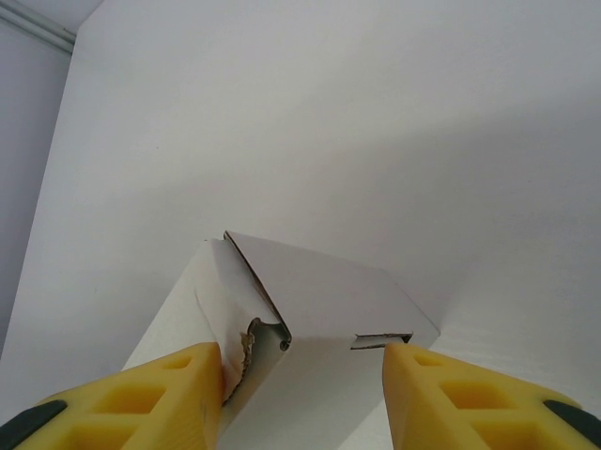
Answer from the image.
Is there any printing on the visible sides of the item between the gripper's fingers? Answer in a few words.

No, they're plain white

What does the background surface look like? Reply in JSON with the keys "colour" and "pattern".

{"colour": "white", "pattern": "plain"}

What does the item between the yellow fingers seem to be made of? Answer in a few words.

White cardboard

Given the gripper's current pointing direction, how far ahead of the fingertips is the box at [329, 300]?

1.0 inches in the pointing direction.

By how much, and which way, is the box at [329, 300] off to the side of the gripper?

Something like 0.3 inches to the right.

